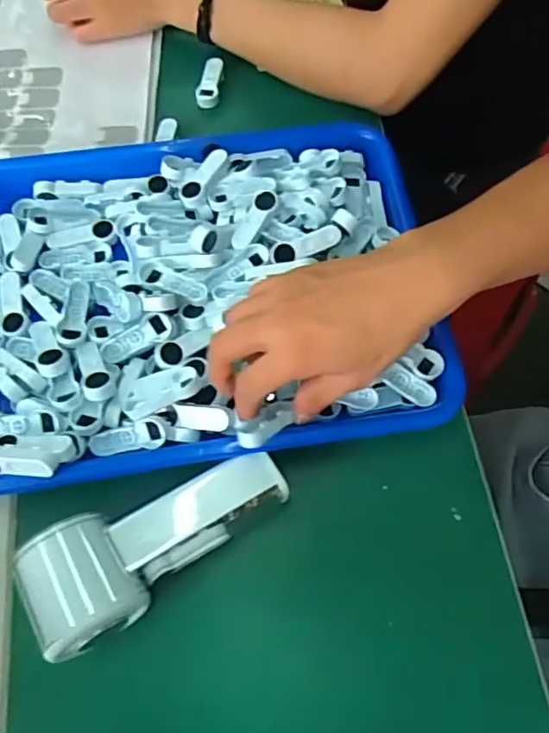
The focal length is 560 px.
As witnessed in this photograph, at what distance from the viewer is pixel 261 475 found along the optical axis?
33.0 centimetres

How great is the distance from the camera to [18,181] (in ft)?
1.36

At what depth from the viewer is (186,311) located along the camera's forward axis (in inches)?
14.84

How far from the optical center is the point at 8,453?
323 millimetres

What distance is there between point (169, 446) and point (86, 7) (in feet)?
1.29

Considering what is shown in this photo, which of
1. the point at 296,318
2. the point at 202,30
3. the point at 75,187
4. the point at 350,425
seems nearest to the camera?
the point at 296,318

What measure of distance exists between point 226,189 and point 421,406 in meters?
0.21

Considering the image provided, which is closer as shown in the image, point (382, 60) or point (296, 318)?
point (296, 318)

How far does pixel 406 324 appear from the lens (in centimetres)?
29.1

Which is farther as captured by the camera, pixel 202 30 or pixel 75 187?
pixel 202 30

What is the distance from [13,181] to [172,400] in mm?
215

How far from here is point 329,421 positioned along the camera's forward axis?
350 millimetres

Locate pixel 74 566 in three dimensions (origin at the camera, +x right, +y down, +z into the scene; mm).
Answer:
(-104, 104, 291)

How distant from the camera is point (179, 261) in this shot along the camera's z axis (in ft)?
1.28

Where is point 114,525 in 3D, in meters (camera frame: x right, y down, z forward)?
(-0.090, 0.089, 0.316)

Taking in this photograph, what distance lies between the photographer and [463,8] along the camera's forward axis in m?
0.39

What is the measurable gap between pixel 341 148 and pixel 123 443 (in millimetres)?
278

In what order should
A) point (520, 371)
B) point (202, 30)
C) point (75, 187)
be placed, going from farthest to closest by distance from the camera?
1. point (520, 371)
2. point (202, 30)
3. point (75, 187)

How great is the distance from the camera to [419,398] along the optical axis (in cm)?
35.8

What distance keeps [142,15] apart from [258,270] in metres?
0.29

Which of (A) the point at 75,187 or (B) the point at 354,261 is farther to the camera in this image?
(A) the point at 75,187

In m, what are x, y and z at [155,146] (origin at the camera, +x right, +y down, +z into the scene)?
(-0.089, -0.164, 0.418)

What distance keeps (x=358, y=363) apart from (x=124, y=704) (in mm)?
237
